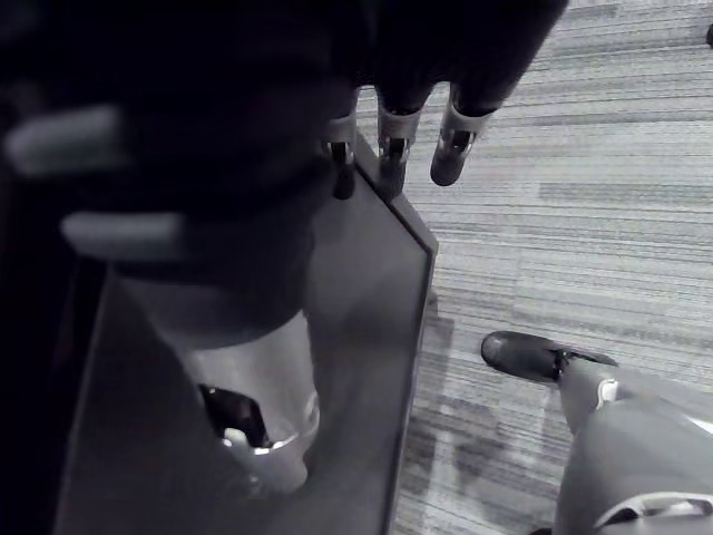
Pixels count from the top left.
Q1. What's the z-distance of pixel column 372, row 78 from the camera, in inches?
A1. 3.0in

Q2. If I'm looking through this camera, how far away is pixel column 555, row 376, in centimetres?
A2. 50.3cm

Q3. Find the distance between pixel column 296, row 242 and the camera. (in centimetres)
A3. 6.5cm

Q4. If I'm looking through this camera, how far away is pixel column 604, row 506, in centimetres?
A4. 16.8cm

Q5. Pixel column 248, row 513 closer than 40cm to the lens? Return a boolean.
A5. true

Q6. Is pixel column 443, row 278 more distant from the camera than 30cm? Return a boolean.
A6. true

